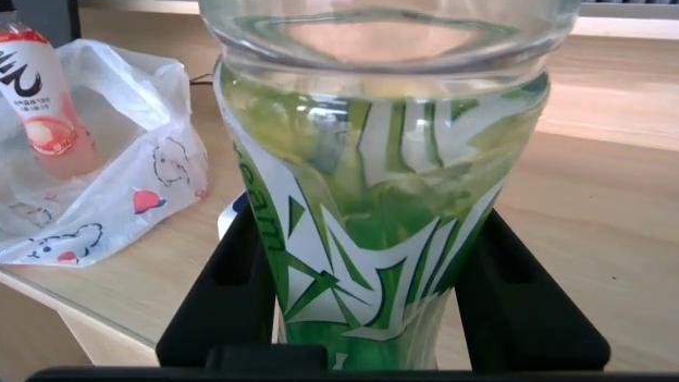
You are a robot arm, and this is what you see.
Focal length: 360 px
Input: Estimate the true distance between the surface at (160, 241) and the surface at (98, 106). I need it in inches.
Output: Around 9.9 inches.
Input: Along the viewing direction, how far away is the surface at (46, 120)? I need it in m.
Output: Around 0.411 metres.
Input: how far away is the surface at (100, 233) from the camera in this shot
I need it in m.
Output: Around 0.331 metres.
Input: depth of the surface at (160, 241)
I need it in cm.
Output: Around 35.2 centimetres.
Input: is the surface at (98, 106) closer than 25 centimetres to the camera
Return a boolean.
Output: False
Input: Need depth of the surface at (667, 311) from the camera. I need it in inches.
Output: Around 11.0 inches.
